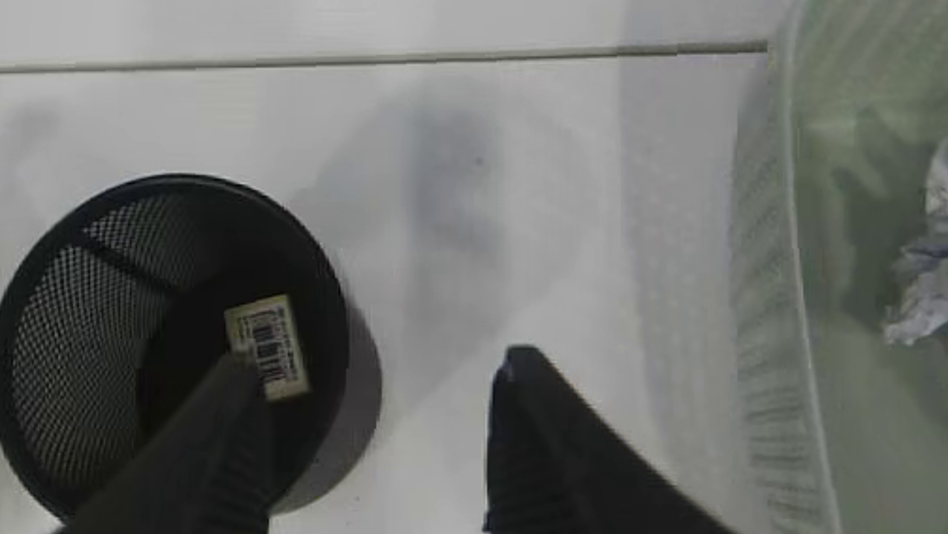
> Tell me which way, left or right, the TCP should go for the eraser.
left
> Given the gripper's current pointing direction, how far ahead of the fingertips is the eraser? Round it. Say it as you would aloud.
fifteen centimetres
